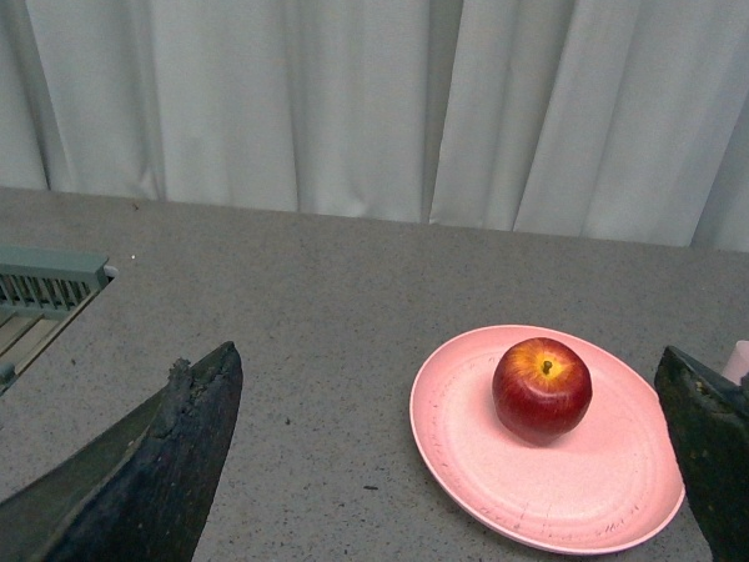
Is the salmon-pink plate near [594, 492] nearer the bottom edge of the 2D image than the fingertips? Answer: yep
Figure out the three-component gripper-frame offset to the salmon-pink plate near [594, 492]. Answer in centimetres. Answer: right 14.3, down 27.7 and forward 16.9
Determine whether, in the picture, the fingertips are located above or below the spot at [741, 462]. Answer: above
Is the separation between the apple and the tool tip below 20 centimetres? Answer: nope
